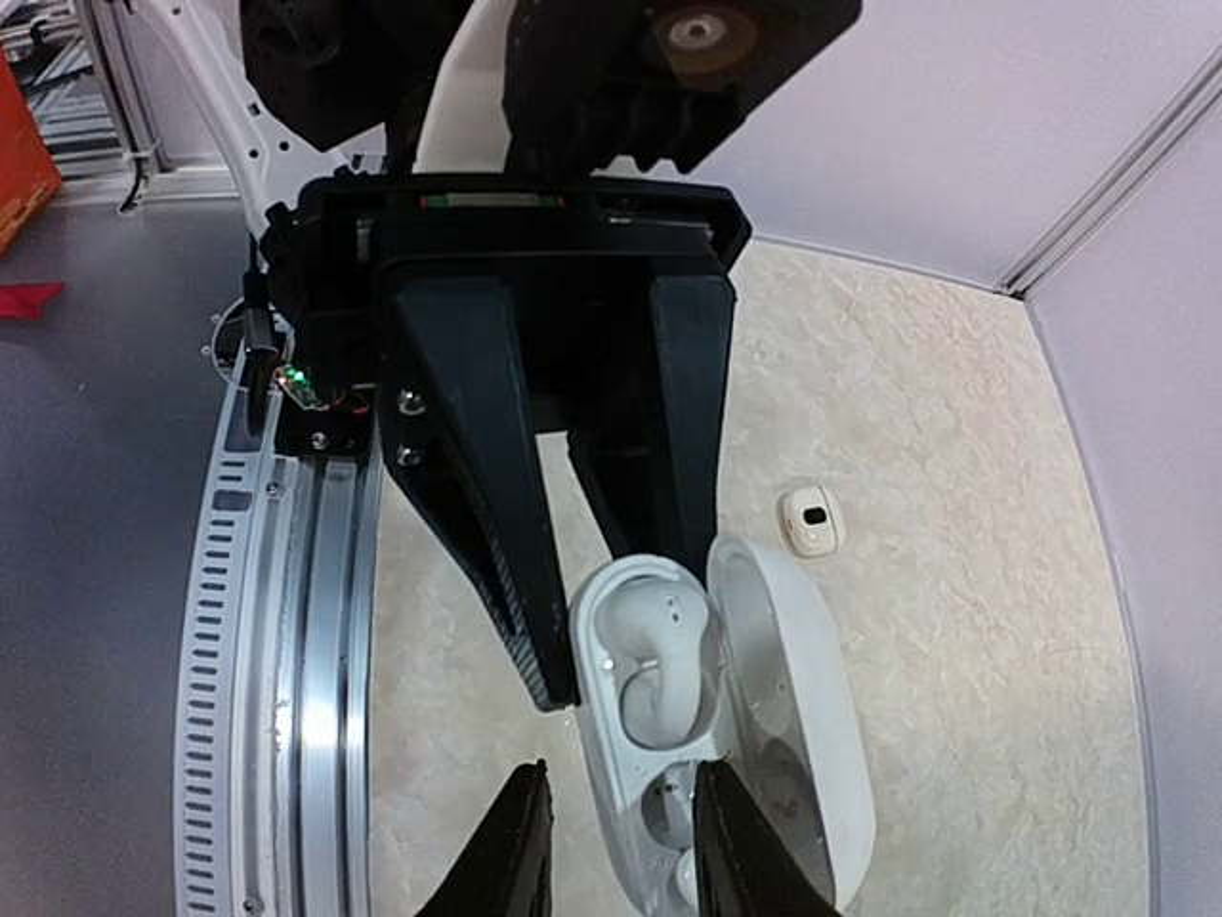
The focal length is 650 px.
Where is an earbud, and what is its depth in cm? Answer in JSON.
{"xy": [655, 619], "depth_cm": 9.7}
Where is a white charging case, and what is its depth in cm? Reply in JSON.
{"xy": [778, 715], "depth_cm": 8.8}
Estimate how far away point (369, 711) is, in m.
0.360
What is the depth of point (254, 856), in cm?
30.1
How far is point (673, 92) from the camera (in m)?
0.084
